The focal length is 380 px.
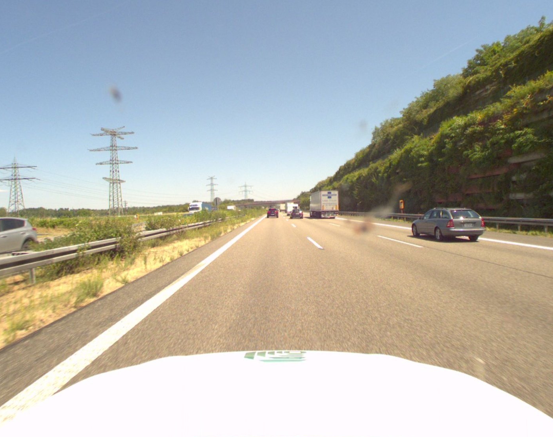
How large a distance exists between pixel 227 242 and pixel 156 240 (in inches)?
136

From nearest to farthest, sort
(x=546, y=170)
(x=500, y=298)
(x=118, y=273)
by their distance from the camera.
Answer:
(x=500, y=298) → (x=118, y=273) → (x=546, y=170)

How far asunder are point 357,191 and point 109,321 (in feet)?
224

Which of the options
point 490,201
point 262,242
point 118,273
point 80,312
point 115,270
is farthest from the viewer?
point 490,201

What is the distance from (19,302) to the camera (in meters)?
6.42

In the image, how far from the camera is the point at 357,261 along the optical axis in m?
10.9

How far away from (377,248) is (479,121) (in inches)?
920

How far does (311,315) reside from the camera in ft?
18.0

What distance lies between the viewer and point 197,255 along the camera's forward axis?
12906mm

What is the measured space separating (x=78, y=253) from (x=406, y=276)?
296 inches

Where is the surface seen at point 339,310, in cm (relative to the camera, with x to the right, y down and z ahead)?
(93, 136, 581)

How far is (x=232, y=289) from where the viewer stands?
24.0 ft

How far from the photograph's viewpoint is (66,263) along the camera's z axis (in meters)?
8.68

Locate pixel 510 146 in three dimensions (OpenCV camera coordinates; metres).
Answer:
(15.91, -4.85, 26.22)

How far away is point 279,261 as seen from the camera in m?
11.2

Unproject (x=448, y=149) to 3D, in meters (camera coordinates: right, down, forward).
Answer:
(15.46, -6.18, 34.71)

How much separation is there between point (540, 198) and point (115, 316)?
24.9m

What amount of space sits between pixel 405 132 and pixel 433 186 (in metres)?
29.9

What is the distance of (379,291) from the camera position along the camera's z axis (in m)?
7.06

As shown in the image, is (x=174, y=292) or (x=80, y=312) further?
(x=174, y=292)

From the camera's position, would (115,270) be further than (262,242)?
No

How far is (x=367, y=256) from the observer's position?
39.2 ft

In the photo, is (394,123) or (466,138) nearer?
(466,138)
